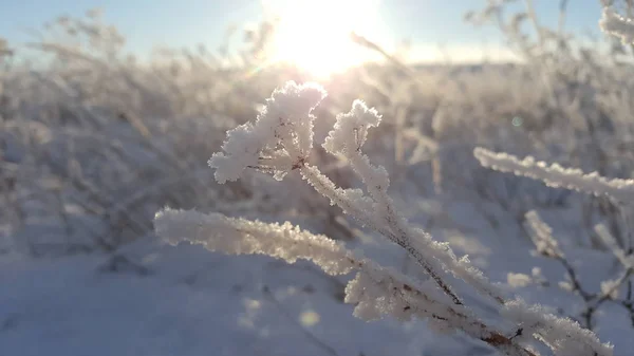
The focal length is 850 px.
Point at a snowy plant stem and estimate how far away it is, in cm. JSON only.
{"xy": [372, 224], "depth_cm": 26.7}
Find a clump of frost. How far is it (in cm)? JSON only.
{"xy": [272, 135], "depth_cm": 25.1}
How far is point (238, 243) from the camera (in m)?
0.27
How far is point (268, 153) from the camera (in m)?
0.26
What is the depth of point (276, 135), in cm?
25.2
